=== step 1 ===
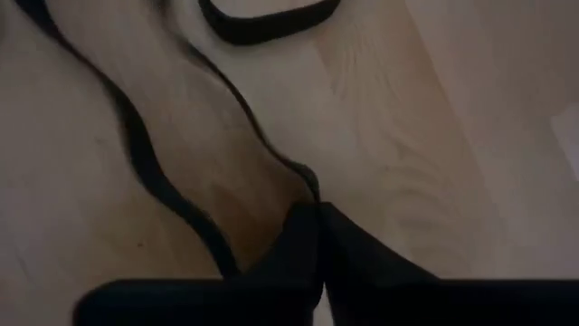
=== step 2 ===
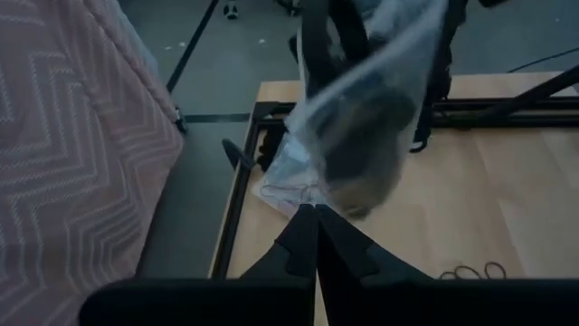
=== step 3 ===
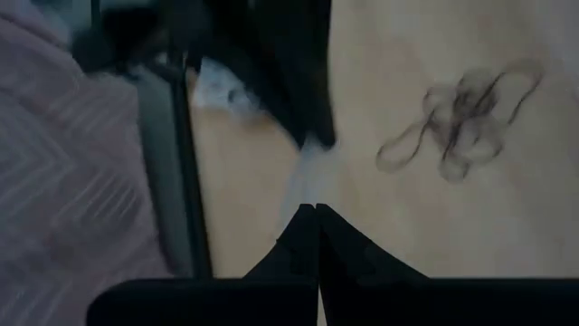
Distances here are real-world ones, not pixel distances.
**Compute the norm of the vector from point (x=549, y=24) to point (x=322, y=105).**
The 3D distance between point (x=549, y=24) and point (x=322, y=105) comes to 14.7 inches.

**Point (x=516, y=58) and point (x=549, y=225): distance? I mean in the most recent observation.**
The Euclidean distance from point (x=516, y=58) to point (x=549, y=225) measures 7.5 inches.

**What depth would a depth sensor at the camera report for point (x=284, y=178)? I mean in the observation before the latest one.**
The estimated depth of point (x=284, y=178) from the camera is 23.1 inches.

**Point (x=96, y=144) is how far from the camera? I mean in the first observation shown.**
The camera sees point (x=96, y=144) at a depth of 3.3 inches.

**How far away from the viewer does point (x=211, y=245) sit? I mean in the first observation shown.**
The camera is separated from point (x=211, y=245) by 3.6 inches.

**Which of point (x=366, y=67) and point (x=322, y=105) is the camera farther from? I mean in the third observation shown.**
Between point (x=366, y=67) and point (x=322, y=105), the one lying at greater depth is point (x=366, y=67).

